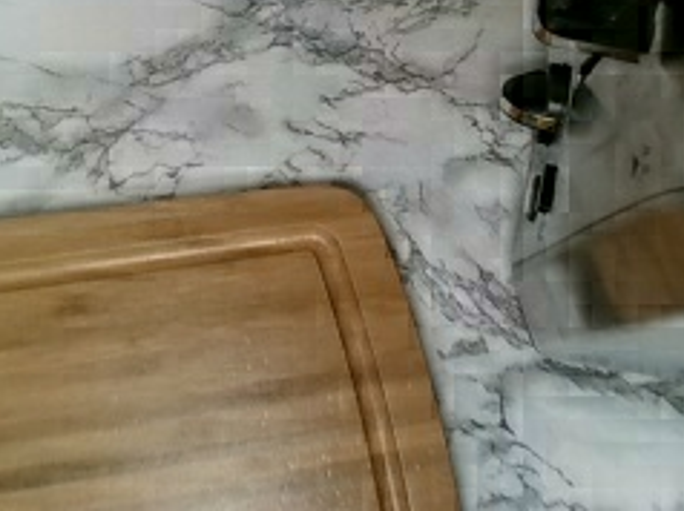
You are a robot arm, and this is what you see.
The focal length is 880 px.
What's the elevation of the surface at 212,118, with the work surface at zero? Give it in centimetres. 0.0 cm
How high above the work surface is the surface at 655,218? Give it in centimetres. 14.5 cm
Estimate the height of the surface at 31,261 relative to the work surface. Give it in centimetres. 1.7 cm
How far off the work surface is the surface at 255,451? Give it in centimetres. 1.8 cm
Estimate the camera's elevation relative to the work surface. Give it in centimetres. 32.8 cm
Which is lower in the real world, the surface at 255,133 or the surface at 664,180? the surface at 255,133
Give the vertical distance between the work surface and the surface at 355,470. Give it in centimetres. 1.7 cm
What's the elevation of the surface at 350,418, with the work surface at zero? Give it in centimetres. 1.7 cm
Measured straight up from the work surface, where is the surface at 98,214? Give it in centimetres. 1.6 cm
